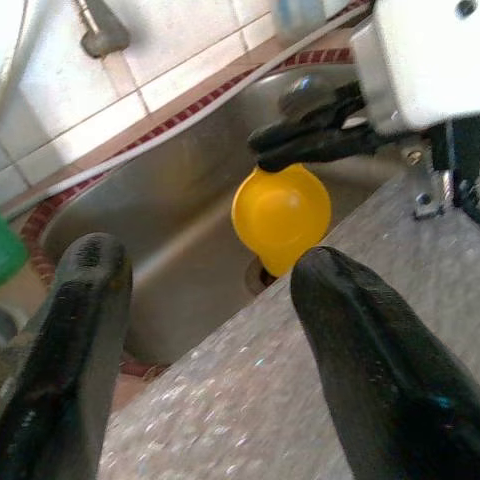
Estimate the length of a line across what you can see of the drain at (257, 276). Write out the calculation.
Physical size ~ 3.0 cm
Opposite edges: (247, 287), (265, 269)
Size in pixels = sqrt((265 - 247)**2 + (287 - 269)**2) = 25 px
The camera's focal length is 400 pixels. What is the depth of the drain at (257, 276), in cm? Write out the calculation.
Distance from the camera = focal length * physical size / size in pixels = 400 * 3.0 / 25 = 48.0 cm
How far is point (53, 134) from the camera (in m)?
0.50
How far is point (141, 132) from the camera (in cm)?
52.0
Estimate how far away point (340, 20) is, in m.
0.55
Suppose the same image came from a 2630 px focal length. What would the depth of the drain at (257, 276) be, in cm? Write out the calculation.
Distance from the camera = focal length * physical size / size in pixels = 2630 * 3.0 / 25 = 315.6 cm
